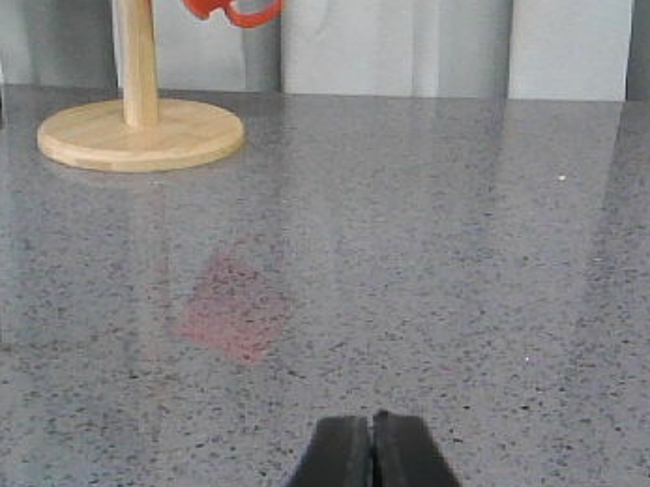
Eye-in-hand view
**Question:** Which is closer: the point at (x=287, y=229), the point at (x=148, y=109)?
**Answer:** The point at (x=287, y=229).

**Question:** What distance is the point at (x=527, y=96) from the camera at?
**Answer:** 74.5cm.

**Question:** What is the distance between the camera and the point at (x=605, y=246)?
**Answer:** 47.4cm.

